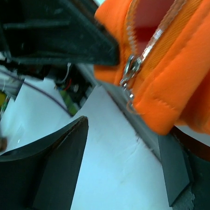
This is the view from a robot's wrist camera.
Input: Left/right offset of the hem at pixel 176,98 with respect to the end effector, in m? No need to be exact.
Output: 0.03 m right to line up with the hem at pixel 176,98.
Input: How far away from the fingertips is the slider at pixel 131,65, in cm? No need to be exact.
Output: 6 cm, roughly.
